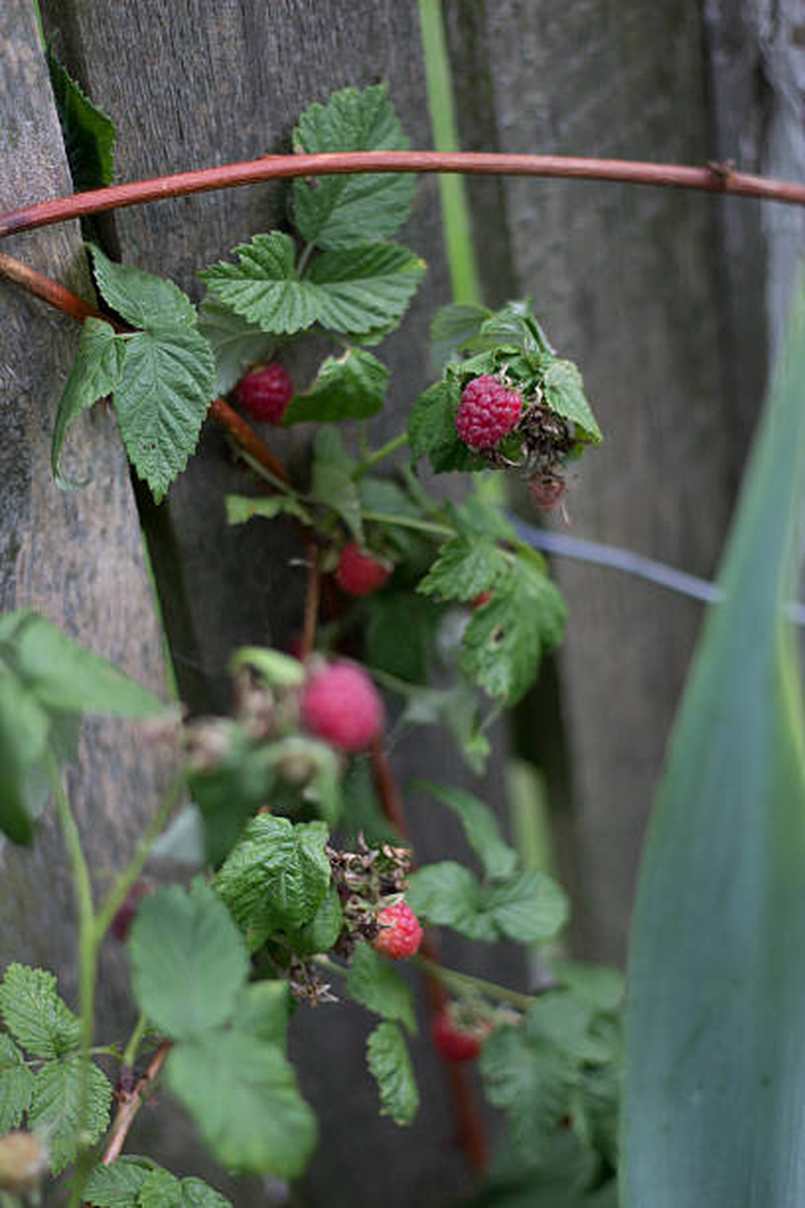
Length of the drooping leaf located at (85, 385)?
A) 0.9 inches B) 3.4 inches C) 6.7 inches D) 1.7 inches
D
Length of the green leaf located at (164, 401)?
A) 1.8 inches B) 1.0 inches C) 0.3 inches D) 0.5 inches
A
Estimate the green leaf located at (164, 401)'s real width, not how big it looks in the image.
A) 0.3 inches B) 1.0 inches C) 0.5 inches
B
What's the actual width across the raspberry located at (342, 707) in inches?
0.7 inches
Range to the green leaf located at (164, 401)?
A) 19.6 inches B) 10.5 inches
A
Say how far the green leaf located at (164, 401) is from the raspberry located at (342, 707).
A) 14.7 inches B) 25.2 inches C) 8.5 inches D) 5.0 inches
D
